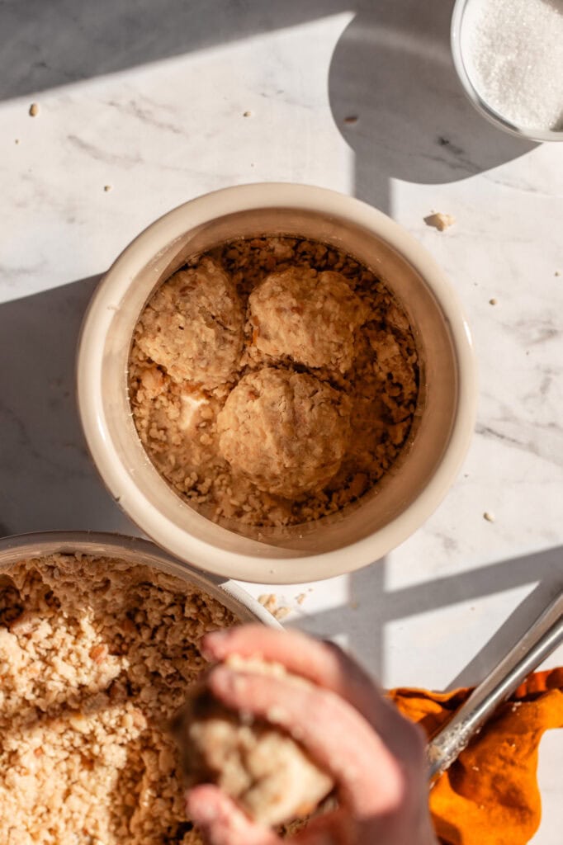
What does the white ceramic crock measure across (centimeters)?
Answer: 20.6 cm.
Depth comparison between the ball of dough at pixel (x=248, y=761) and the white ceramic crock: which is farther?
Answer: The white ceramic crock.
Is the ball of dough at pixel (x=248, y=761) small enough across to fit a 20 cm opening?
Answer: Yes.
need distance the ball of dough at pixel (x=248, y=761) to the white ceramic crock at pixel (x=392, y=491)
Use centimeters.
Answer: 20.1 cm.
